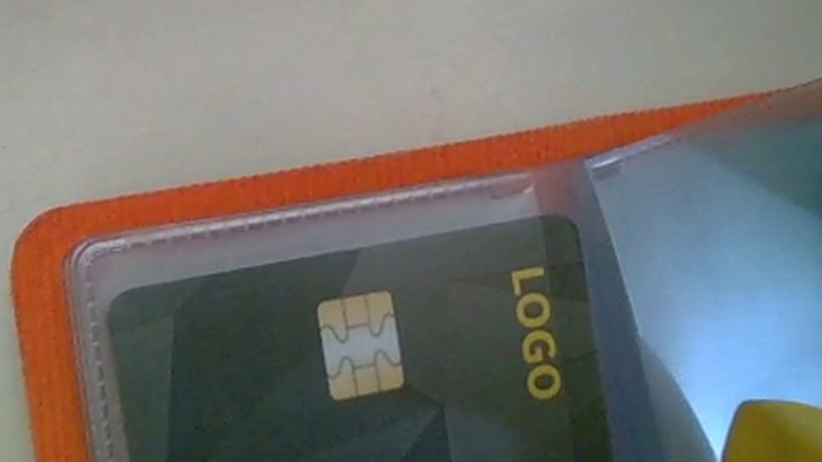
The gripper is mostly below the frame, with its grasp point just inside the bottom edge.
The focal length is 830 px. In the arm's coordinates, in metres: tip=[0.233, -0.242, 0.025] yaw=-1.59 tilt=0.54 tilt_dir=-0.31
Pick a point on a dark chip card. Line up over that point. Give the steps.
Dark chip card: at (371, 435)
Going straight down, the gripper lands at: (315, 435)
Offset right in the image ~ 0.007 m
Offset up in the image ~ 0.000 m
Image right, in the arm's axes = (cos(yaw), sin(yaw)) = (cos(-1.59), sin(-1.59)) = (-0.019, -1.000)
Image up, in the arm's axes = (-sin(yaw), cos(yaw)) = (1.000, -0.019)
Move = offset right * image right + offset up * image up = 0.007 * (-0.019, -1.000) + 0.000 * (1.000, -0.019) = (0.000, -0.007) m
New position = tip + move = (0.233, -0.242) + (0.000, -0.007) = (0.233, -0.249) m
Length of the move = sqrt(0.000**2 + (-0.007)**2) = 0.007 m
Lined up before the move (within 0.02 m)? 0.007 < 0.02, so yes
